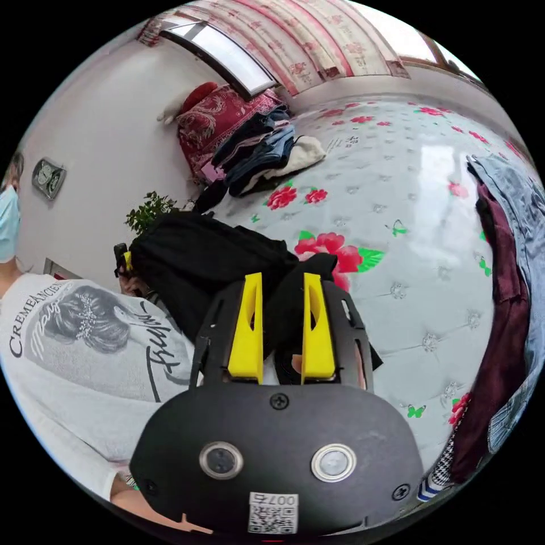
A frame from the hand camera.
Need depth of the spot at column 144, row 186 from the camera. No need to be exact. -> From the lens, the spot at column 144, row 186 is about 1.06 m away.
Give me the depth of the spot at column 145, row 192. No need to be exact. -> The estimated depth of the spot at column 145, row 192 from the camera is 1.08 m.
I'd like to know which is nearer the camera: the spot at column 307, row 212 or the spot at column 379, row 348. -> Between the spot at column 307, row 212 and the spot at column 379, row 348, the one closer to the camera is the spot at column 379, row 348.
